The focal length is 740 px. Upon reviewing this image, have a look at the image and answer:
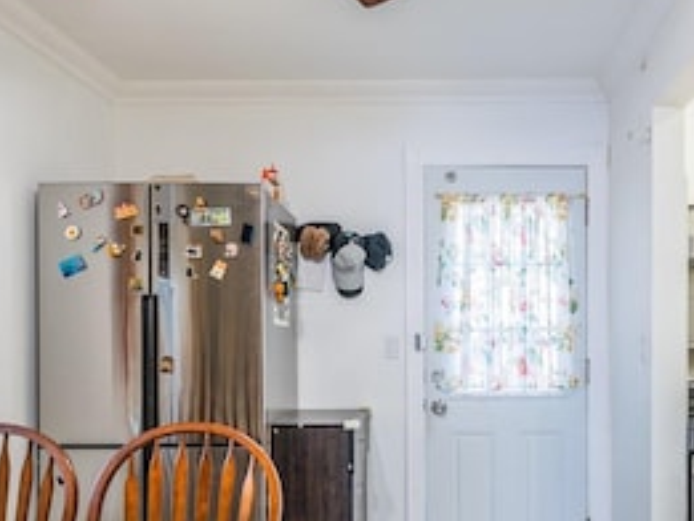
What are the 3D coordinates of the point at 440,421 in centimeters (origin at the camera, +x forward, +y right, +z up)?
(345, 46, -78)

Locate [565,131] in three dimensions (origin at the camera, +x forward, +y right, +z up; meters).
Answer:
(3.56, 1.07, 0.61)

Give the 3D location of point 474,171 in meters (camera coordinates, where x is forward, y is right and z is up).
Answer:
(3.59, 0.63, 0.42)

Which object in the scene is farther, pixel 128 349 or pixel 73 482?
pixel 128 349

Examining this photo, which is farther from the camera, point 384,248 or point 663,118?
point 384,248

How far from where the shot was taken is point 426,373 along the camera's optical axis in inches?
137

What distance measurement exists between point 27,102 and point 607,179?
249 cm

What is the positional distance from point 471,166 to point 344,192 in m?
0.63

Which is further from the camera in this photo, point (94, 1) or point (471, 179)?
point (471, 179)

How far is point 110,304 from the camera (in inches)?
117

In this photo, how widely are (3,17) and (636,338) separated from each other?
2.64 metres

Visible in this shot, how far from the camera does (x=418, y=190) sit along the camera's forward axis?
3592 mm

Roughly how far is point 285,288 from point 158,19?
45.1 inches

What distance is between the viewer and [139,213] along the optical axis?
118 inches

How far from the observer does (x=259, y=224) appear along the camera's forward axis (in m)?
2.92

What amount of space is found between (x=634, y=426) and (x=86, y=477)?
2.21 metres

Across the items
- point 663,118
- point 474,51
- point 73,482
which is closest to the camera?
point 73,482

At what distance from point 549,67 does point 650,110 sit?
2.35ft

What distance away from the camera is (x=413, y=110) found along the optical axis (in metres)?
3.66

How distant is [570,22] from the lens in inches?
114

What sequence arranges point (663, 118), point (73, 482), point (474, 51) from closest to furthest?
point (73, 482)
point (663, 118)
point (474, 51)

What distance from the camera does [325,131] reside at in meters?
3.70

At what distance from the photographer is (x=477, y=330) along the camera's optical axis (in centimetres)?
350
